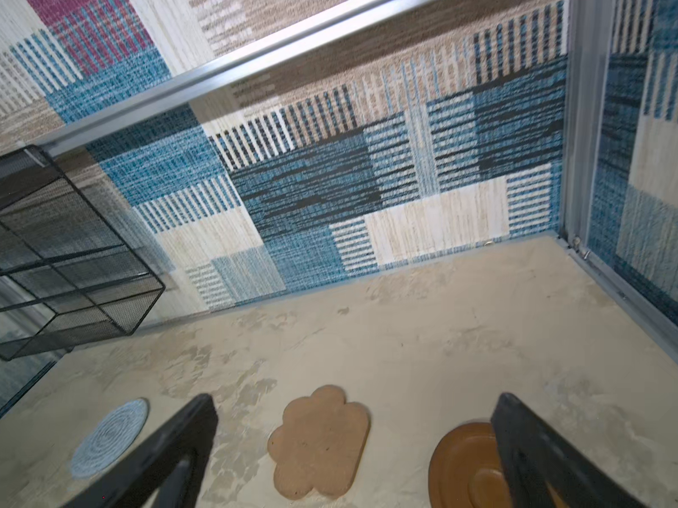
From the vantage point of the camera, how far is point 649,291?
367 millimetres

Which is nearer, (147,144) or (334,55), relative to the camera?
(334,55)

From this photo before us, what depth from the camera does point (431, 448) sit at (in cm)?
29.6

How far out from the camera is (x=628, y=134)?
1.125 ft

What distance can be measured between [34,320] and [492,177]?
3.453 ft

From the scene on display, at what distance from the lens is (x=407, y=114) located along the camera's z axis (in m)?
0.443

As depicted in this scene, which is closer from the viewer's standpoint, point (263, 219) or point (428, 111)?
point (428, 111)

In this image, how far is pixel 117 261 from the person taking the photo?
631 mm

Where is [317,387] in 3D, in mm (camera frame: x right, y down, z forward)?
(-29, 175, 406)

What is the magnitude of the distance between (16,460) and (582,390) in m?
0.838

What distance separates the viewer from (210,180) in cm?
53.4

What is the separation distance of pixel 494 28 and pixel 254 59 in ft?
1.080

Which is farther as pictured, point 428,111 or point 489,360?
point 428,111

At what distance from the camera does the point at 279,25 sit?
39.6cm

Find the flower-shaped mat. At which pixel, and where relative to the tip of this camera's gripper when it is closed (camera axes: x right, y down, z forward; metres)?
(320, 443), offset (-0.025, 0.157, 0.242)

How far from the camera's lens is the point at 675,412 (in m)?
0.246

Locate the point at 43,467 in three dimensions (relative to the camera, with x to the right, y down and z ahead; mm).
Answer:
(-456, 310, 473)

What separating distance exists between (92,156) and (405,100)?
54.6 centimetres
